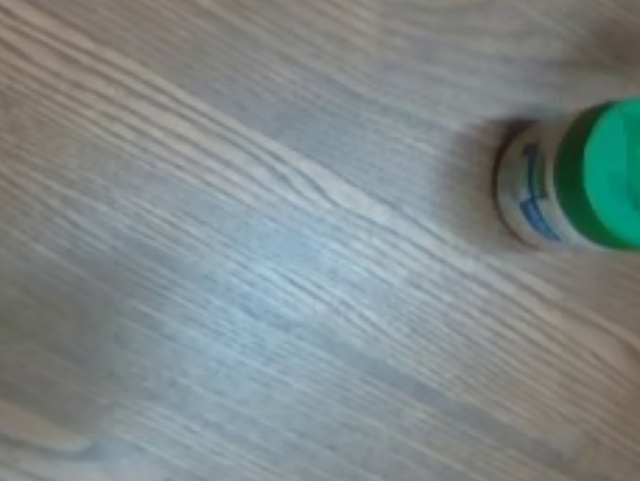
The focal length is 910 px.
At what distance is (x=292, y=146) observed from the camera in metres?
0.435

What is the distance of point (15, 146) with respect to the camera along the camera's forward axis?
401 mm

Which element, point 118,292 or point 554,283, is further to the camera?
point 554,283

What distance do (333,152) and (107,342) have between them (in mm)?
139

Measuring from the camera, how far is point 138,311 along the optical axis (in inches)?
16.28

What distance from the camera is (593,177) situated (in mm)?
381

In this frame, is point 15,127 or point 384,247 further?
point 384,247

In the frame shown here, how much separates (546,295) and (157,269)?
197 mm

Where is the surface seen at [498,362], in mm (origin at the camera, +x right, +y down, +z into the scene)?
(90, 61, 460)

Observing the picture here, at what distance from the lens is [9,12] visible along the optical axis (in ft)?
1.320

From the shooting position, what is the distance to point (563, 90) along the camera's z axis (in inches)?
18.64

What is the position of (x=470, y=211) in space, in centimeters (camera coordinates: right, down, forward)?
(7.5, -1.5, 45.8)

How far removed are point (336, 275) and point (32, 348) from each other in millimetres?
144

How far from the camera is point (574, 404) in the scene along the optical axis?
470 millimetres

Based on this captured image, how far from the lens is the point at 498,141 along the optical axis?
0.463m

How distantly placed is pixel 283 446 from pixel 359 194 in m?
0.125

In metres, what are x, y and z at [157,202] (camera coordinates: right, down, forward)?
(-0.075, -0.018, 0.417)

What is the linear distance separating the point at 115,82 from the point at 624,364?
0.967 feet

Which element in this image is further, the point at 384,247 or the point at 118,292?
the point at 384,247

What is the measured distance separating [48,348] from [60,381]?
16 millimetres

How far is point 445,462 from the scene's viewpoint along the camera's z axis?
451 millimetres
